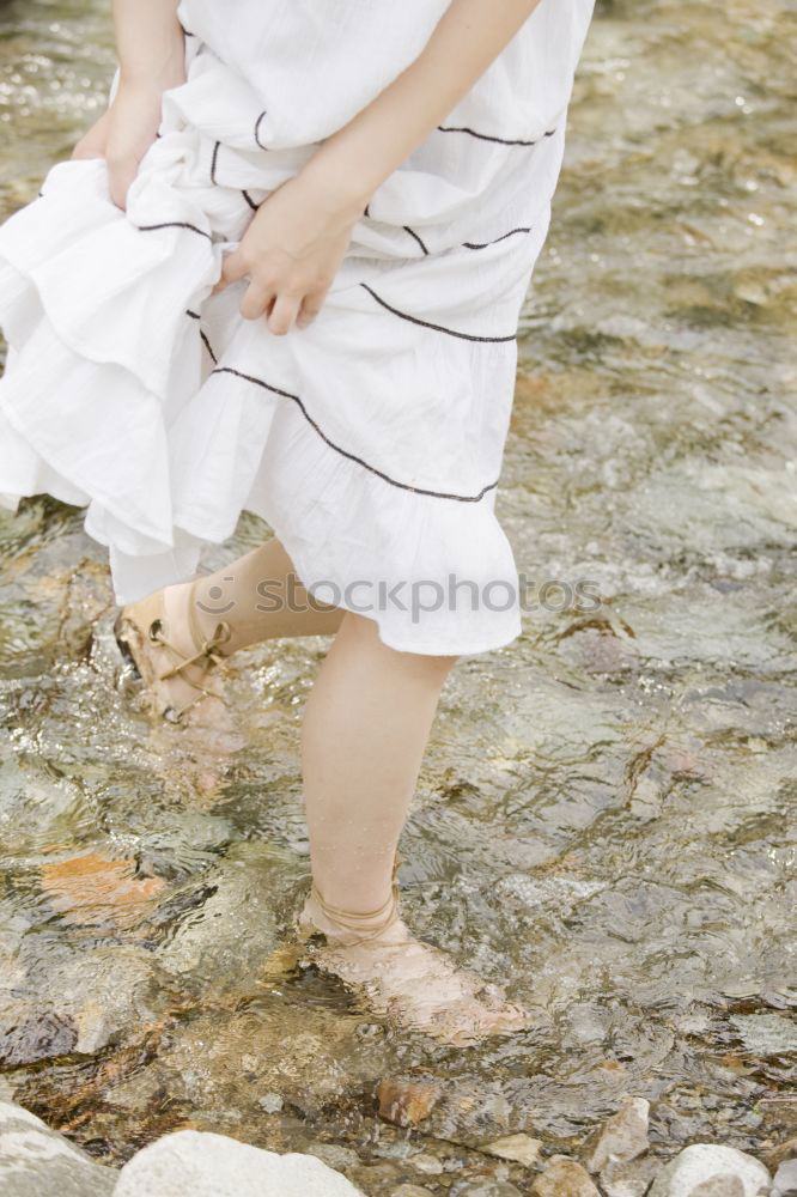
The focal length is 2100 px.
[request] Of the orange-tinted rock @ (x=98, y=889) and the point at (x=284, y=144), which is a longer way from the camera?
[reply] The orange-tinted rock @ (x=98, y=889)
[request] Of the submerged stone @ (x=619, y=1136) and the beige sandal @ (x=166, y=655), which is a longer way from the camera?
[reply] The beige sandal
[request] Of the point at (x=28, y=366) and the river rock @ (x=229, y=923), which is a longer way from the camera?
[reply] The river rock @ (x=229, y=923)
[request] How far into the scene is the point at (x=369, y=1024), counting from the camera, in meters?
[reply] 1.765 meters
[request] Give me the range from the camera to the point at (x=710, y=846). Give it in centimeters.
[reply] 196.1 centimeters
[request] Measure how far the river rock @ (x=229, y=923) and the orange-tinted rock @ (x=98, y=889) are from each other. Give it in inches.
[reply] 4.7 inches
